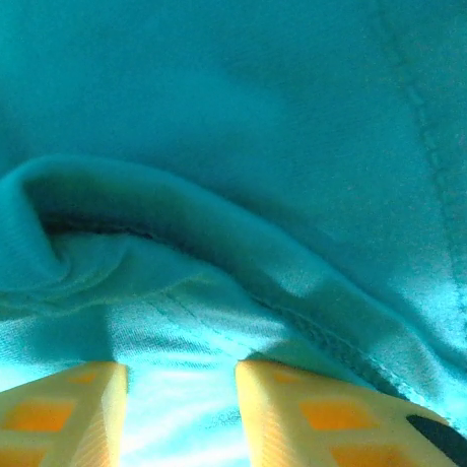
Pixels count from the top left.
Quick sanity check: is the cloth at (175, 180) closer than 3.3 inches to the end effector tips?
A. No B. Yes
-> B
